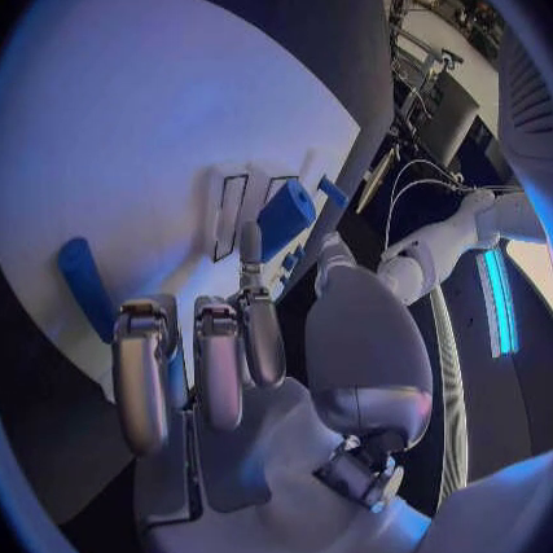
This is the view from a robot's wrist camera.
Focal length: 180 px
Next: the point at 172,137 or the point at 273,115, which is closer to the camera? point at 172,137
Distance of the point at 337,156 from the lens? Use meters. 0.231
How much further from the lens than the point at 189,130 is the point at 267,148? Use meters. 0.049
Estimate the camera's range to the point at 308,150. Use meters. 0.162
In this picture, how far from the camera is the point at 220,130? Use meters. 0.079
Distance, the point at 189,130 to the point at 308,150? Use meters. 0.131
